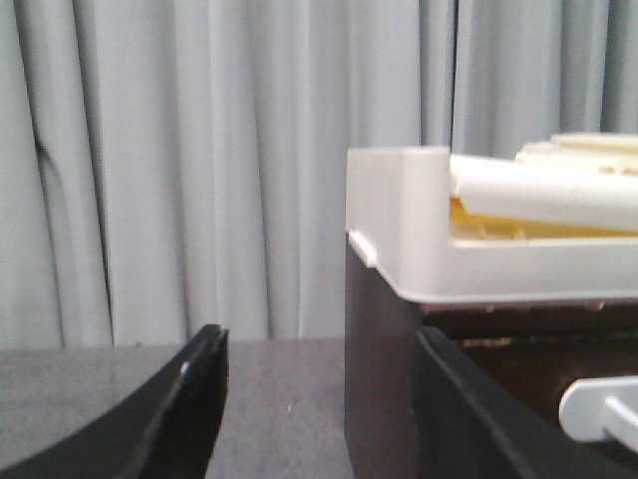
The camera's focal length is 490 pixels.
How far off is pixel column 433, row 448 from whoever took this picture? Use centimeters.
Roughly 9.7 centimeters from the viewpoint.
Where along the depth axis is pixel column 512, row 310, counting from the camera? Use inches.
9.4 inches, roughly.
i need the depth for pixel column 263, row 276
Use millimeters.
Depth: 771 millimeters.
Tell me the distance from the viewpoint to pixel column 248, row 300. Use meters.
0.767 meters, roughly.
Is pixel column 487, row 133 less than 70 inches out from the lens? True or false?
true
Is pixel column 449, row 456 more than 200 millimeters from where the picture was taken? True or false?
false
